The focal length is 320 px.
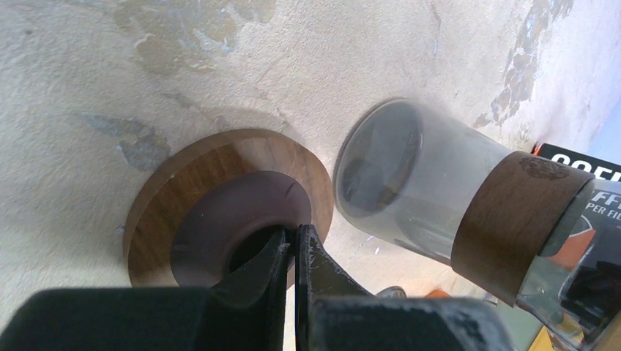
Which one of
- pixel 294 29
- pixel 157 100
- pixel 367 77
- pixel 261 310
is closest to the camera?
pixel 261 310

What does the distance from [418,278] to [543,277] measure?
0.234 metres

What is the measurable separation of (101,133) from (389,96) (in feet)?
0.487

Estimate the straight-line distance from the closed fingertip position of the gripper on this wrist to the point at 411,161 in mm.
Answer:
72

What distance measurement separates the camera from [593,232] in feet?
0.373

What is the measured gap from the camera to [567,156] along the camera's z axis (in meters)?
0.392

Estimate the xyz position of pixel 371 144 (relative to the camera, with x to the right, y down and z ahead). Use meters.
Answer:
(0.034, -0.020, 0.189)

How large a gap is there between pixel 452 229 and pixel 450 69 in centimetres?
12.8

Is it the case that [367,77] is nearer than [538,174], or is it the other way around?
[538,174]

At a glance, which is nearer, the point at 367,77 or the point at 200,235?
the point at 200,235

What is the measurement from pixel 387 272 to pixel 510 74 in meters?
0.211

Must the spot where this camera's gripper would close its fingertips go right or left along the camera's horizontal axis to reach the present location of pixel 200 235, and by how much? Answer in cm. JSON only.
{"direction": "left", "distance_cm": 3.8}

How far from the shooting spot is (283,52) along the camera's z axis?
0.135 metres

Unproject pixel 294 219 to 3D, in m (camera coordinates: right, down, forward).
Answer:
(-0.010, 0.019, 0.147)

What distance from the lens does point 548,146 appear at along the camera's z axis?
0.404 m

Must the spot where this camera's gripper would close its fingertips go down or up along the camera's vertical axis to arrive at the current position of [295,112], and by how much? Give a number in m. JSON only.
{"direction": "up", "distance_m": 0.056}

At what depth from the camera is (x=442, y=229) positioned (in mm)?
152

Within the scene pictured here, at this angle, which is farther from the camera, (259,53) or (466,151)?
(466,151)

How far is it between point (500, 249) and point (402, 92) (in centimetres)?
11.0

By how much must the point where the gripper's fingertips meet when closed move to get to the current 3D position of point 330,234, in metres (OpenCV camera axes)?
(0.018, 0.012, 0.060)

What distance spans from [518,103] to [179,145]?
0.340m

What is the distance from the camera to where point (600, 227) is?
0.113 m

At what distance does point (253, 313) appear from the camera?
6.4 centimetres

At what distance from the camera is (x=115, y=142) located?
109mm

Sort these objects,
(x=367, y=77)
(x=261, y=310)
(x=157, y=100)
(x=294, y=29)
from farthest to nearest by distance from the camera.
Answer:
(x=367, y=77)
(x=294, y=29)
(x=157, y=100)
(x=261, y=310)

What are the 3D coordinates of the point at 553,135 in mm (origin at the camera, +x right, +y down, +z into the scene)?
(345, -62, 450)

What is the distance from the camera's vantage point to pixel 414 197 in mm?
165
